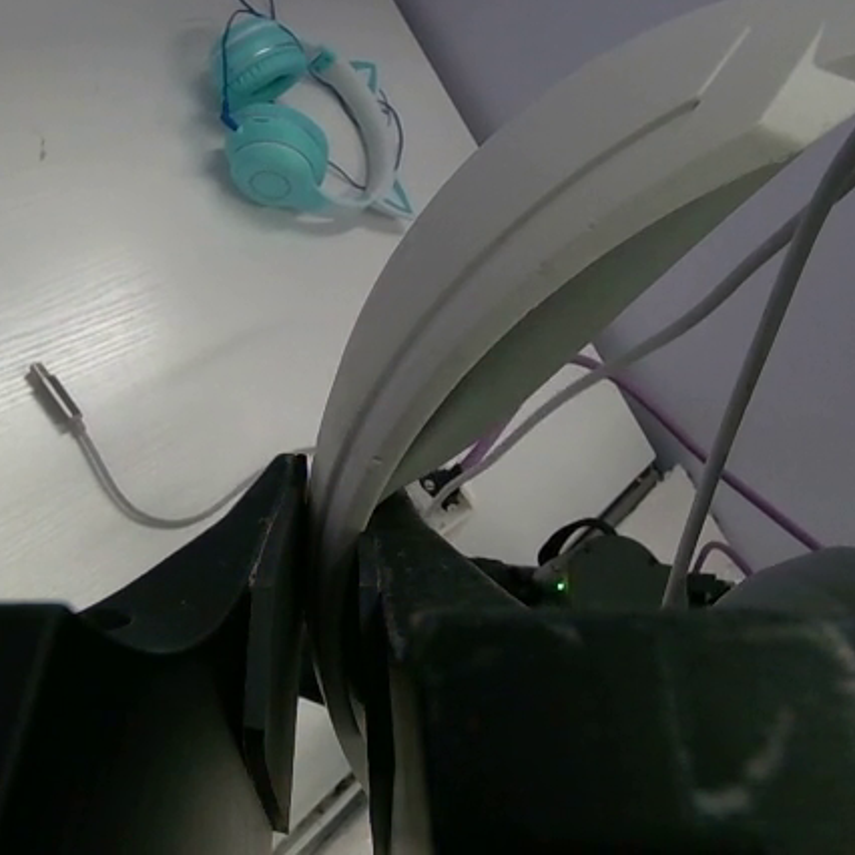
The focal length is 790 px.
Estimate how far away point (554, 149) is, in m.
0.093
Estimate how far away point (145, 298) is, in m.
0.599
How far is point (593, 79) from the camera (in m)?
0.097
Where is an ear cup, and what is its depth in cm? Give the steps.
Location: (279, 151)
Edges: (274, 206), (278, 104)
Apparent span = sqrt((278 - 274)^2 + (206 - 104)^2) = 102 px
Physical span ≈ 8.2 cm
Depth = focal length * physical span / apparent span = 790 * 8.2 / 102 = 63.5 cm
